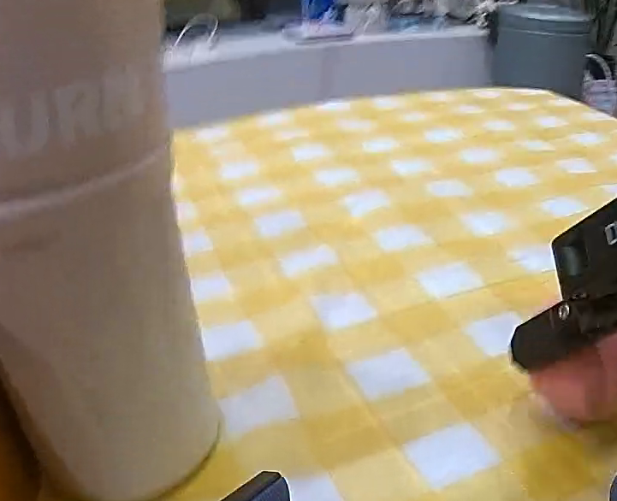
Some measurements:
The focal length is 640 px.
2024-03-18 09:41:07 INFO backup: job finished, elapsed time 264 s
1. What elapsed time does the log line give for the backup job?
264 s
2. Say the depth of the spot at (595, 375). No need to be exact. Say it as you would aloud.
twenty-two centimetres
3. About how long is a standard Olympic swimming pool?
An Olympic swimming pool is 50 metres long.
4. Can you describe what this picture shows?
A tall pale pinkish container stands on a table with a yellow and white checked cloth, with a black device at the right and a cluttered room behind.
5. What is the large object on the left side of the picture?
A tall pale bottle or tumbler
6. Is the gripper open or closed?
It looks open
7. What's the depth of the spot at (6, 163) in this frame? No need to be exact. Say it as you would aloud.
seventeen centimetres
8. The tall pale pink bottle at (68, 238) — depth? No need to be exact. Say it as you would aloud.
nineteen centimetres
